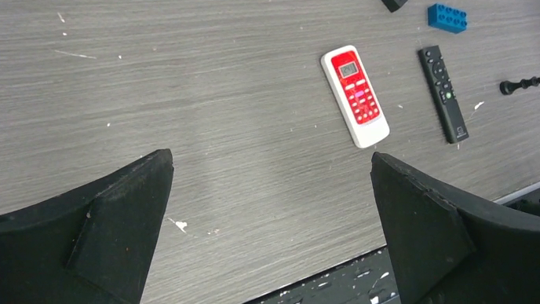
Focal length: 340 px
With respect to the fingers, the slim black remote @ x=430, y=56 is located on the right.
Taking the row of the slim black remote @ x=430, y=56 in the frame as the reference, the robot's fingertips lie below it.
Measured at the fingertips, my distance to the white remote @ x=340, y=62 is 320 millimeters.
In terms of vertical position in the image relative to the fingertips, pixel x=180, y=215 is further down.
